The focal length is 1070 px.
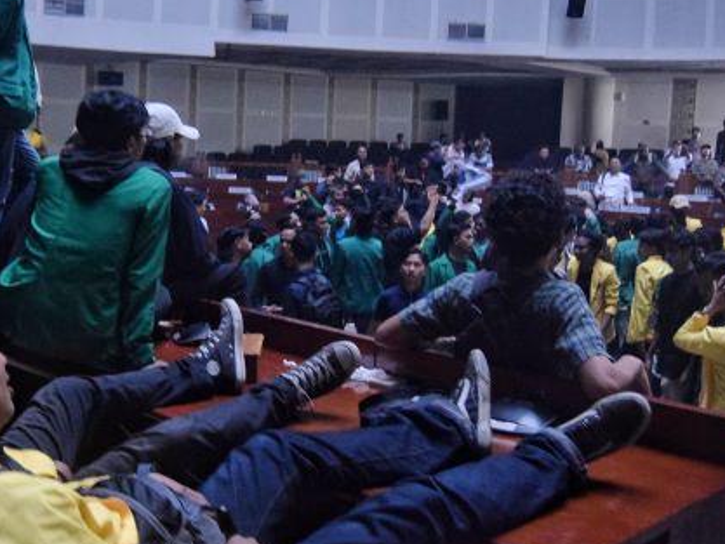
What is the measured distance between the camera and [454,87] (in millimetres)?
24785

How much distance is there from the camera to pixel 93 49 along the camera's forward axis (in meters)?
16.8

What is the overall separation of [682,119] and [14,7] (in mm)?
19989

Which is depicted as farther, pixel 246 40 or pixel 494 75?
pixel 494 75

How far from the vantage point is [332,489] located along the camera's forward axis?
248 cm

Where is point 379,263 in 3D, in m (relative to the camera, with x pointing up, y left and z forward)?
(0.06, -0.11, 7.02)

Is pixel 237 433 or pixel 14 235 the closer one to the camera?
pixel 237 433

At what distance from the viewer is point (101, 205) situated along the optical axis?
291cm

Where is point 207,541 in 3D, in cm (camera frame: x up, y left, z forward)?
(-51, 30, 204)

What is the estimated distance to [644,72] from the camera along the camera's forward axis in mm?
21892

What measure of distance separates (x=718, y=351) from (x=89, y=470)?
120 inches

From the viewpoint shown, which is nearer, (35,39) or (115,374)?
(115,374)

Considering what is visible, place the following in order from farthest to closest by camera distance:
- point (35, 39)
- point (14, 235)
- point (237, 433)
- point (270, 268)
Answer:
point (35, 39), point (270, 268), point (14, 235), point (237, 433)

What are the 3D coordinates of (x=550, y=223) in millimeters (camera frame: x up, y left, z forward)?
(128, -489, 2848)

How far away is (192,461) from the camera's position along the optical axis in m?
2.59

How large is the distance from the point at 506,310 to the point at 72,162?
4.19ft

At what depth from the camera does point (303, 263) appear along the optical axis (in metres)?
6.04

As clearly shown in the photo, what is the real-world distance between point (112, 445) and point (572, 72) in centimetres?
1993

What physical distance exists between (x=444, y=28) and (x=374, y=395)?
16.5 metres

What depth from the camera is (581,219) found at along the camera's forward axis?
7556 mm

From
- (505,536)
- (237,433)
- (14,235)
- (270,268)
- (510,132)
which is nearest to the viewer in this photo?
(505,536)

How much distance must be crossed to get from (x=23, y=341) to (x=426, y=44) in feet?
53.9

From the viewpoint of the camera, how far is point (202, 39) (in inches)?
684
